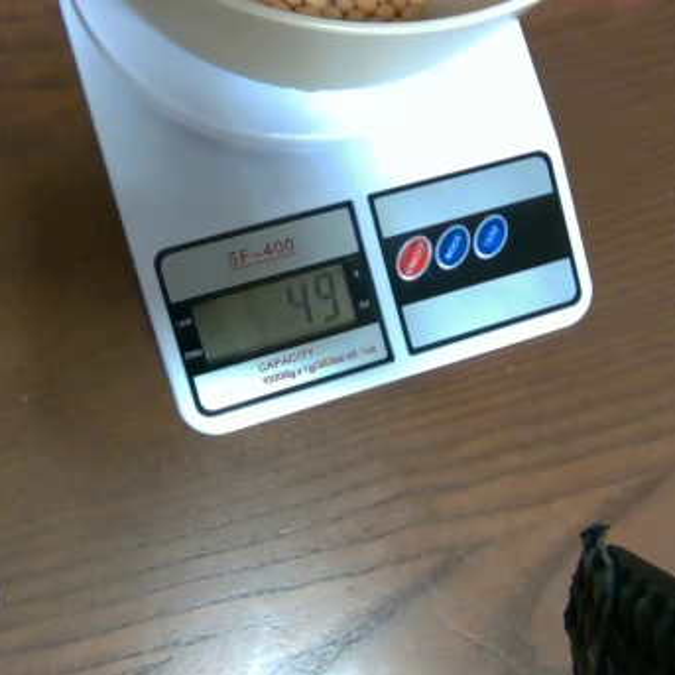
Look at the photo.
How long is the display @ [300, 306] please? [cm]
Approx. 5.1 centimeters.
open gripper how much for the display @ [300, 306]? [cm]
Approx. 1.9 centimeters.
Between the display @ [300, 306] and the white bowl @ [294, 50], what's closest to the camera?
The white bowl.
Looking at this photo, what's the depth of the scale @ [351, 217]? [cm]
Approx. 21.0 centimeters.
